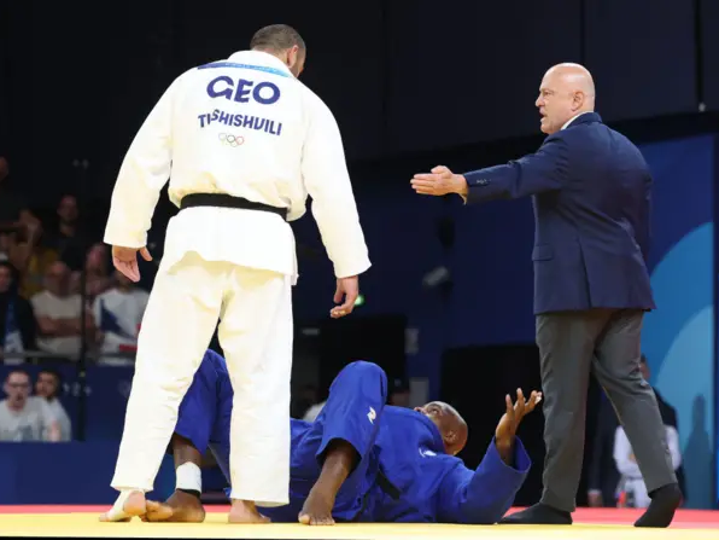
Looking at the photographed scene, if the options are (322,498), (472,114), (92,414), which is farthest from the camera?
(472,114)

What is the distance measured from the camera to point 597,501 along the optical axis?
1584 centimetres

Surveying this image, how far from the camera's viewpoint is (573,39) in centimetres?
1630

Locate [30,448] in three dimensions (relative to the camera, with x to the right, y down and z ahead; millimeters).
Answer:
(-1602, 870, 12493)

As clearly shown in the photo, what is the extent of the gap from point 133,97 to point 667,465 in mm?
11848

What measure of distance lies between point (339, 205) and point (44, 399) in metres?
7.68

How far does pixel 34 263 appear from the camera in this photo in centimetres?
1630

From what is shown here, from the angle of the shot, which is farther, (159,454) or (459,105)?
(459,105)

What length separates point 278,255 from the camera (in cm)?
650

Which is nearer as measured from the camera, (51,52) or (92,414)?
(92,414)

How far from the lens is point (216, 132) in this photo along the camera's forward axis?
6449mm

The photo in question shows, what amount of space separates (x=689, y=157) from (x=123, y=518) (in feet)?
34.7

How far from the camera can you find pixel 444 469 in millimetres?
7008

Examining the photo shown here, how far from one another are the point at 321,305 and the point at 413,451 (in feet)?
39.7

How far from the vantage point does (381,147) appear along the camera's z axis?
18281 mm

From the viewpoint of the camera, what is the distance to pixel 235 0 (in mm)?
18422

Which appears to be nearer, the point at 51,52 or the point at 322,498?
the point at 322,498

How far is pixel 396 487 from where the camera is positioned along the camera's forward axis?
275 inches

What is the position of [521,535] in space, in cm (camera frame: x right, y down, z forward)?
(35, 58, 560)

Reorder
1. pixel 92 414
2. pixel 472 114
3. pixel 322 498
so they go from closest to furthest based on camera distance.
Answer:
1. pixel 322 498
2. pixel 92 414
3. pixel 472 114

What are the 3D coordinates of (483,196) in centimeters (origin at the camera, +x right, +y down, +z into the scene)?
(35, -21, 725)

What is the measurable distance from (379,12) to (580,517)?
956 centimetres

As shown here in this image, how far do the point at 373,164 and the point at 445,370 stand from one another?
168 centimetres
